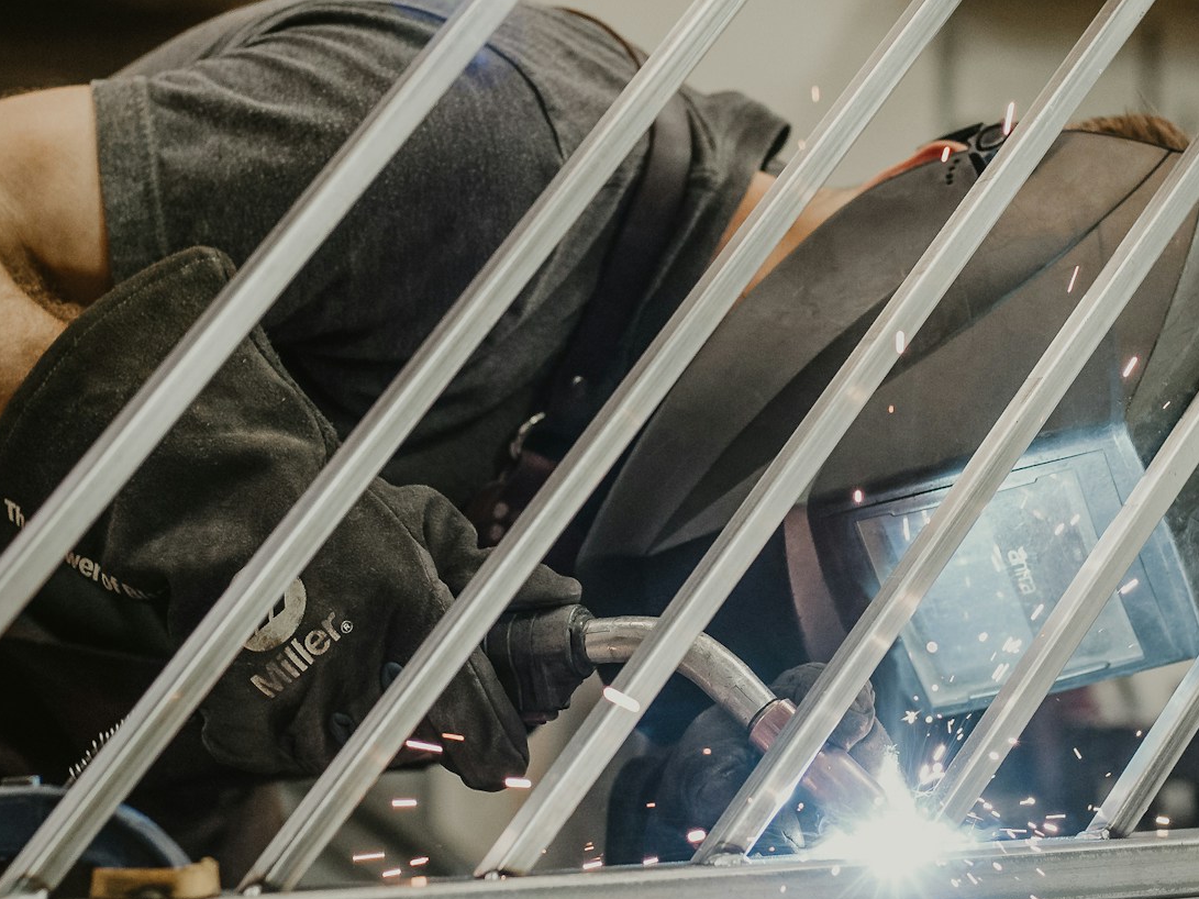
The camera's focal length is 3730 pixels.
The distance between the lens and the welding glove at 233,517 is 153.2 cm.
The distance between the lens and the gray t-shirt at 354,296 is 178.4 cm.
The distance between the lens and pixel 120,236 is 173.1 cm.
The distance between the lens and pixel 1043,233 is 172.5 cm.
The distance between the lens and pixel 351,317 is 179.3 cm.
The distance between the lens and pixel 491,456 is 189.3 cm.
